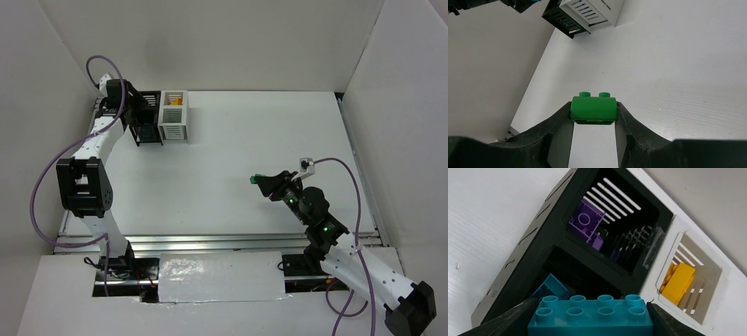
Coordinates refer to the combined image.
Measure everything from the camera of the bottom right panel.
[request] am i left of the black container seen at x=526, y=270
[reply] no
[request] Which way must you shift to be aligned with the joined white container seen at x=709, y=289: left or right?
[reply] right
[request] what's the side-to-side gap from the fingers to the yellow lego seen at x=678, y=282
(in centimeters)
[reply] right by 9.7 centimeters
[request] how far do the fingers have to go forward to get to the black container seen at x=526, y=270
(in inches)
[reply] 1.5 inches
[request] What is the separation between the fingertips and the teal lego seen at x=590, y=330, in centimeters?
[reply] 2.8 centimeters
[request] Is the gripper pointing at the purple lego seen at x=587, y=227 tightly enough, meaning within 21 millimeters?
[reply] no
